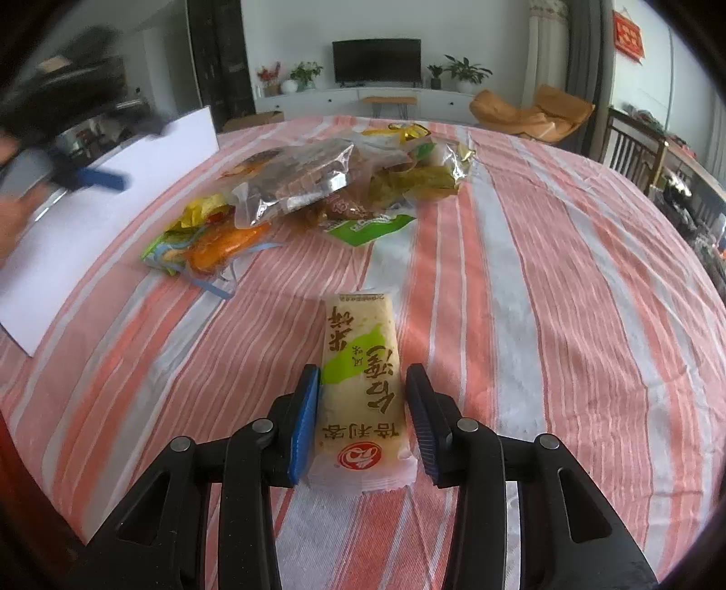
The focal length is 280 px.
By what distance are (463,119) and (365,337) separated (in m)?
2.80

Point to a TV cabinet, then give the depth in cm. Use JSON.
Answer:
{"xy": [324, 101], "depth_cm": 230.5}

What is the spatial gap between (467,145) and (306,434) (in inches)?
17.60

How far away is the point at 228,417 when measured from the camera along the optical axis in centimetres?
11.6

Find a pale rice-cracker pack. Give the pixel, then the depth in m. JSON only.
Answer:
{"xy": [360, 363], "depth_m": 0.107}

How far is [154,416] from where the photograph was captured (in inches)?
4.44

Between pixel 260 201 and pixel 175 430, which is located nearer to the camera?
pixel 175 430

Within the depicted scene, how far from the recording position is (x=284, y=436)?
0.07 metres

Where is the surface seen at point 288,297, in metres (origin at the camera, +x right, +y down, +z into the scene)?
(-0.043, -0.002, 0.167)

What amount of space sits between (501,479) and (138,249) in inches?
13.49

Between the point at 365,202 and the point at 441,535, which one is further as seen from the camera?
the point at 365,202

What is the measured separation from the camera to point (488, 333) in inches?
5.53

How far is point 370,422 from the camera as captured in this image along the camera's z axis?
9.4 centimetres

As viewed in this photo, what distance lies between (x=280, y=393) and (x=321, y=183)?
141 millimetres

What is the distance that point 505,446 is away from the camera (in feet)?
0.22

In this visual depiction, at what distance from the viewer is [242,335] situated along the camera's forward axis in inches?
5.87

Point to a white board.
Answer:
[105, 204]

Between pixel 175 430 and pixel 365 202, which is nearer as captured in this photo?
pixel 175 430

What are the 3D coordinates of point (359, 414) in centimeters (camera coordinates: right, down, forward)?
(0.0, 4.1, 9.6)

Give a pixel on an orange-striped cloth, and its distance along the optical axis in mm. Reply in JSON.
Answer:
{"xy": [566, 295], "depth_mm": 154}

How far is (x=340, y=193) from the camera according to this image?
0.671 feet
